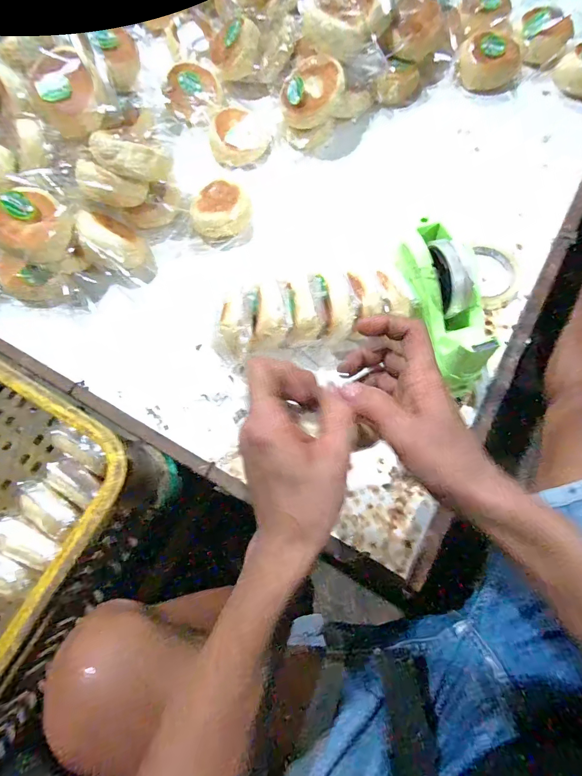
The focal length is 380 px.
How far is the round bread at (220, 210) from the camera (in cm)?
54.4
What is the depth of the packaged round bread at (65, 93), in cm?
48.2
